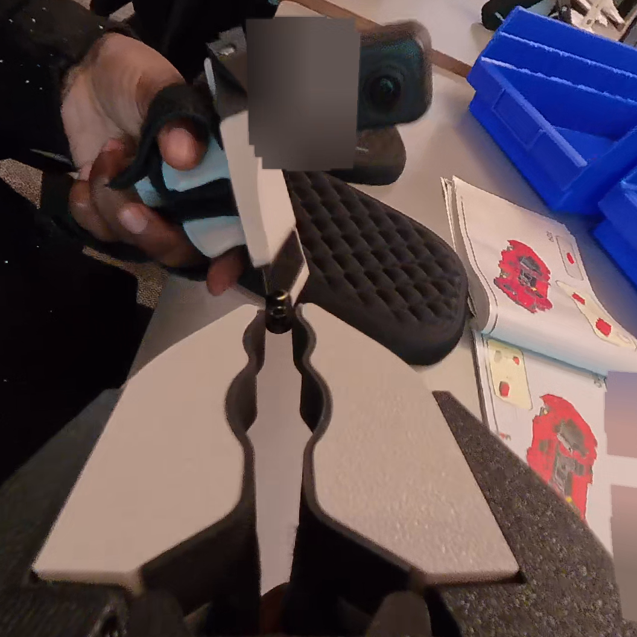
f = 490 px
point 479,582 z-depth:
6.3 centimetres.
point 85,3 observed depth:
190.5 centimetres.
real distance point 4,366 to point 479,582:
21.9 centimetres.
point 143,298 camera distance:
26.7 centimetres.
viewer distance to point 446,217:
42.4 centimetres.
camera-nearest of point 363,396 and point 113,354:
Point 363,396.
